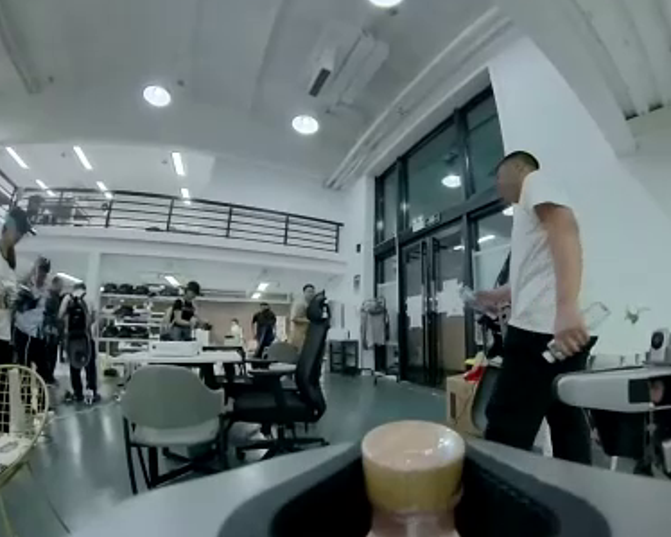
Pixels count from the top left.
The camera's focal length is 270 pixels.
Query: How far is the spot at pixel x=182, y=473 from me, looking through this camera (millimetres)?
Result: 1395
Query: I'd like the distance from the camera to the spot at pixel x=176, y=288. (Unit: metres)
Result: 5.463
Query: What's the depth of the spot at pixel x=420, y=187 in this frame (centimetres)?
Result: 486.0
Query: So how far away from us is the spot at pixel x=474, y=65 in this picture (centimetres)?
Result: 336.9
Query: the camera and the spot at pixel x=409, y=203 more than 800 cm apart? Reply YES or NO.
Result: NO
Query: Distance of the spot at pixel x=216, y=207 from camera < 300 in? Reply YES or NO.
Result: YES
